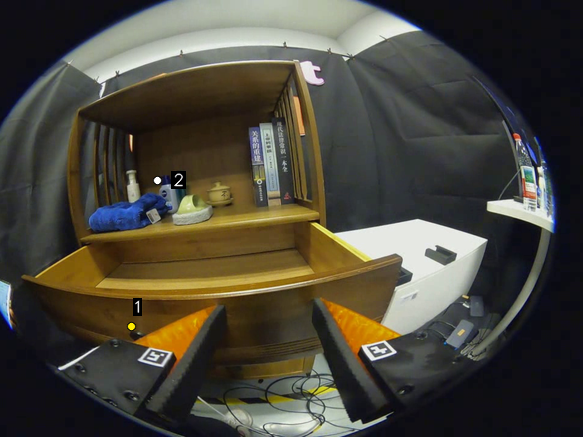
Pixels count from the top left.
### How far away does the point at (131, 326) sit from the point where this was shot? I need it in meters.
0.108

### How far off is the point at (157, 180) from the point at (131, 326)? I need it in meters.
0.687

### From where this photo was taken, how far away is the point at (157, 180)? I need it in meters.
0.619

